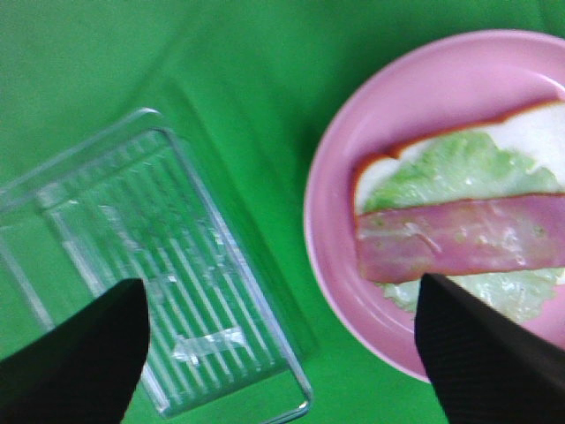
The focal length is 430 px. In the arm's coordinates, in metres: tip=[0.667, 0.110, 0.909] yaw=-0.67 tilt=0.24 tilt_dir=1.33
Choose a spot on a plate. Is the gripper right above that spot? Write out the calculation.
Plate: at (463, 79)
Spot straight below the gripper: (300, 211)
Error right in the image: about 0.094 m
Error up in the image: about 0.081 m
Image right, in the arm's axes = (cos(yaw), sin(yaw)) = (cos(-0.67), sin(-0.67)) = (0.784, -0.621)
Image up, in the arm's axes = (-sin(yaw), cos(yaw)) = (0.621, 0.784)
Move = error right * image right + error up * image up = 0.094 * (0.784, -0.621) + 0.081 * (0.621, 0.784) = (0.124, 0.005) m
Target = tip + move = (0.667, 0.110) + (0.124, 0.005) = (0.791, 0.115) m
Distance to move = sqrt(0.124^2 + 0.005^2) = 0.124 m
Lined up (within 0.02 m)? 0.124 >= 0.02, so no
